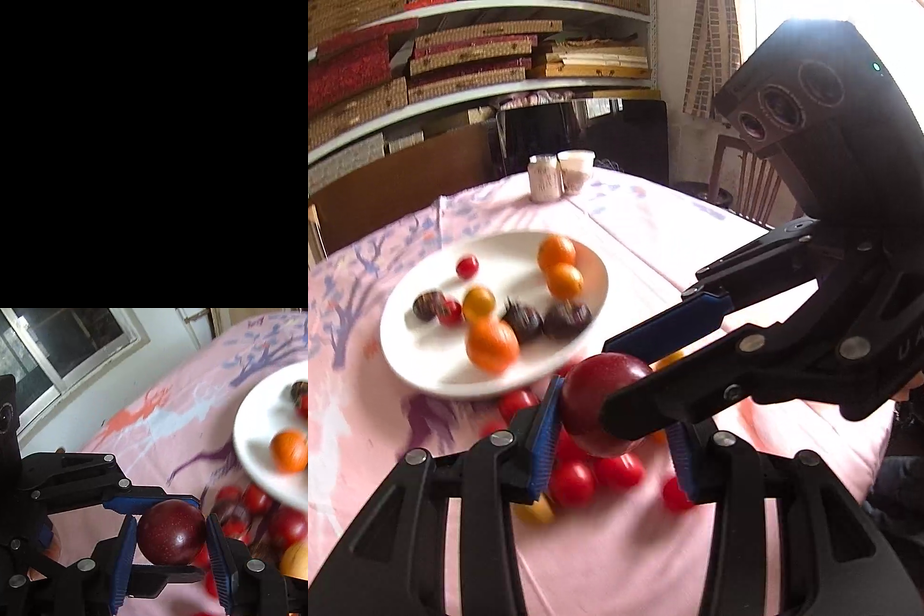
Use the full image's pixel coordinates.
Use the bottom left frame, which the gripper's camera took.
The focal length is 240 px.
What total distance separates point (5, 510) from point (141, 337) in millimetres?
1467

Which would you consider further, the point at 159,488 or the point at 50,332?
the point at 50,332

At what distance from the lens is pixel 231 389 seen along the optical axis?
0.396m

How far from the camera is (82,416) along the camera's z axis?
1.297m

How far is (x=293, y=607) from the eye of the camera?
59 millimetres

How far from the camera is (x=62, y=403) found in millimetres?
1241

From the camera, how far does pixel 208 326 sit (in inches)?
56.77

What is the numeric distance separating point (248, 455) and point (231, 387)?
21.2cm

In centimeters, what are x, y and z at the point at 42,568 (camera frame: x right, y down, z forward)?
(-5.9, 5.5, 10.4)

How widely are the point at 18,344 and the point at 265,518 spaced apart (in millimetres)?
1415

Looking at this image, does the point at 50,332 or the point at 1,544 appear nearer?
the point at 1,544

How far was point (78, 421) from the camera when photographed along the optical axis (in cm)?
129.5

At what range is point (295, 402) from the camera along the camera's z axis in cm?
27.2

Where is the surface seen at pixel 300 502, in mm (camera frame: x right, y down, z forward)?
(122, 34, 168)

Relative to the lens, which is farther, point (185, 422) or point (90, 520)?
point (185, 422)

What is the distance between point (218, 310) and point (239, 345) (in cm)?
105.1

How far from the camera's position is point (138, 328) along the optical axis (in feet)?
4.259
